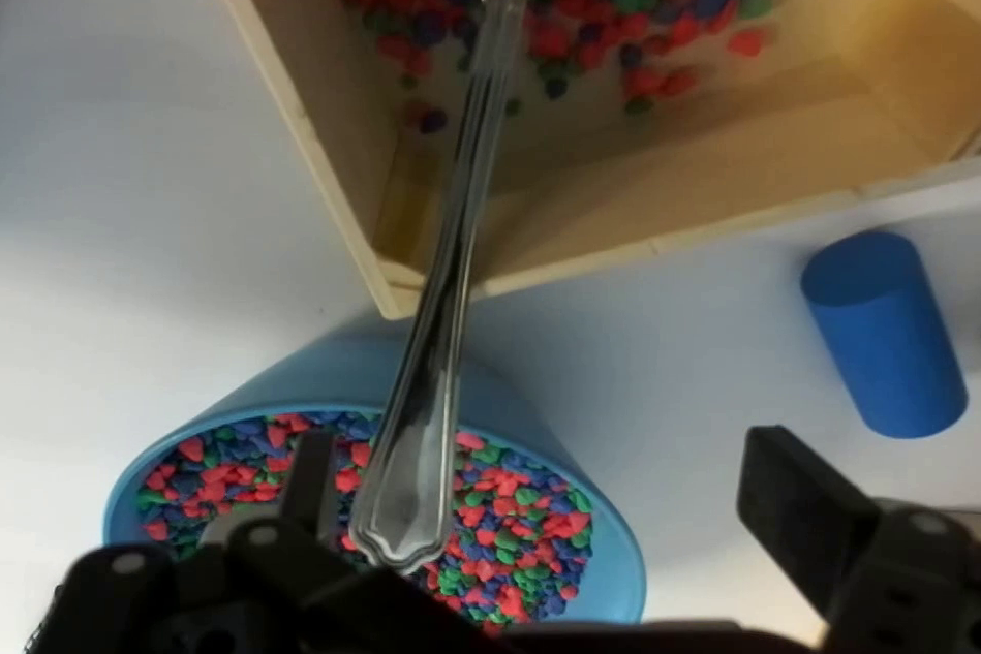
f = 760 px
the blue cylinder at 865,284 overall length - 2.6 inches
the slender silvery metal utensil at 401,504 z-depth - 7.1 inches
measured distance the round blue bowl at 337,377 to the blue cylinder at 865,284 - 5.9 inches
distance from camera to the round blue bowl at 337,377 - 8.4 inches
